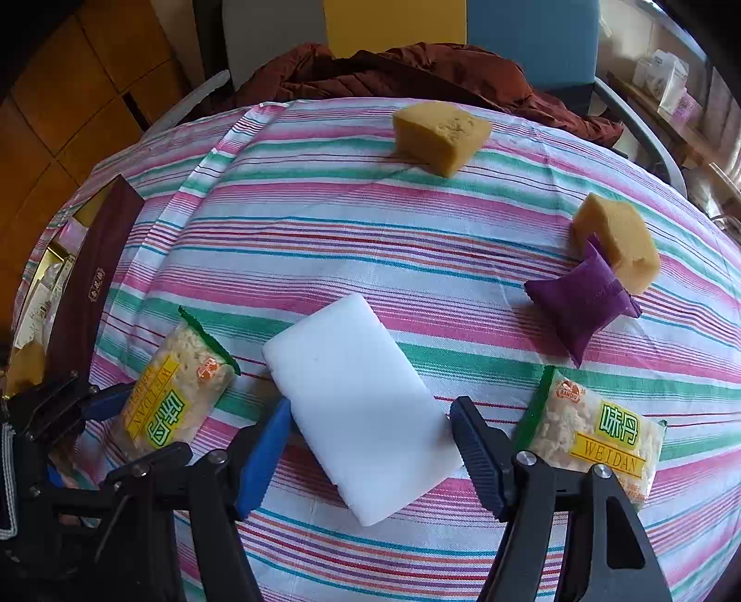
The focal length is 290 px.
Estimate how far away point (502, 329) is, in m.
0.145
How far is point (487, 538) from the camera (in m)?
0.102
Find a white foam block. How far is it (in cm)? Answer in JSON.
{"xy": [366, 415], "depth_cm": 11.5}
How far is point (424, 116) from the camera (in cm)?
17.6
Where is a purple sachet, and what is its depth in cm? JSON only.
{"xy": [585, 299], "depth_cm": 11.9}
